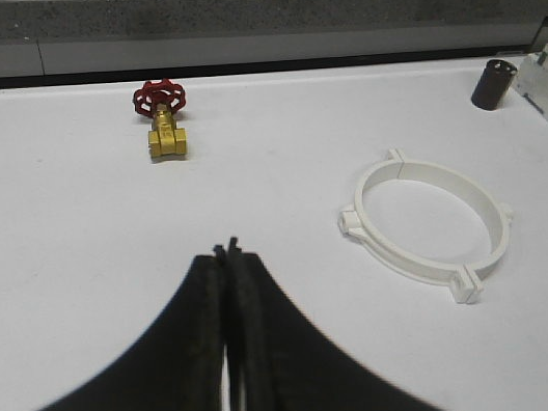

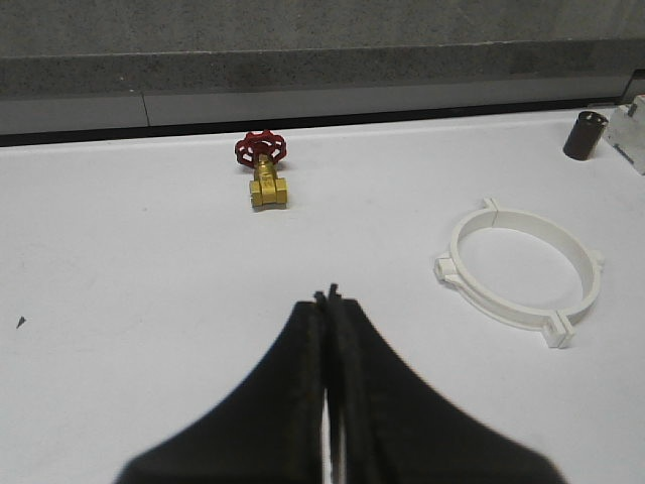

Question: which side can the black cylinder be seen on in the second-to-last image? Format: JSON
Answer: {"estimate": "right"}

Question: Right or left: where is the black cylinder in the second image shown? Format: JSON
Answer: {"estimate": "right"}

